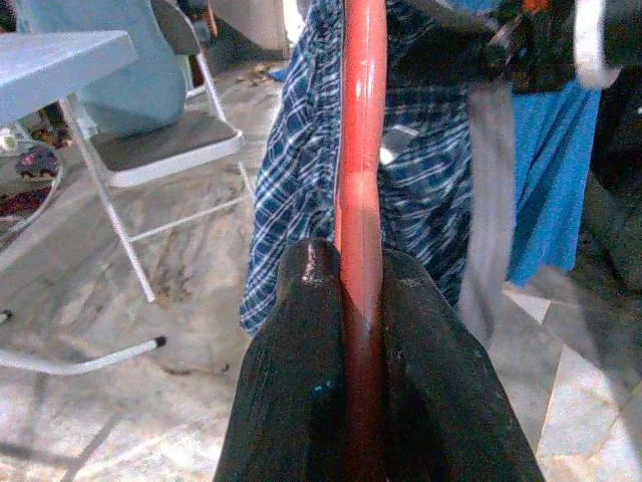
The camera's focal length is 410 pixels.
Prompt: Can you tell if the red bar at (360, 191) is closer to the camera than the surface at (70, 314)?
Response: yes

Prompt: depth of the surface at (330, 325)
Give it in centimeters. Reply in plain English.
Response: The distance from the camera to the surface at (330, 325) is 6 cm.

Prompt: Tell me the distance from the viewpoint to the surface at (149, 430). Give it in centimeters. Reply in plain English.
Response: Along the camera's viewing axis, the surface at (149, 430) is 86 cm out.

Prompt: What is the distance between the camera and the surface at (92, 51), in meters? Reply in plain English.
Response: The surface at (92, 51) lies at roughly 0.58 m from the camera.

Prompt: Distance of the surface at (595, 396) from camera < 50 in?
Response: yes

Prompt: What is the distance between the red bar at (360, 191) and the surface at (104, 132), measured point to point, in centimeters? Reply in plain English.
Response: In the real scene, the red bar at (360, 191) and the surface at (104, 132) are separated by 122 cm, point to point.

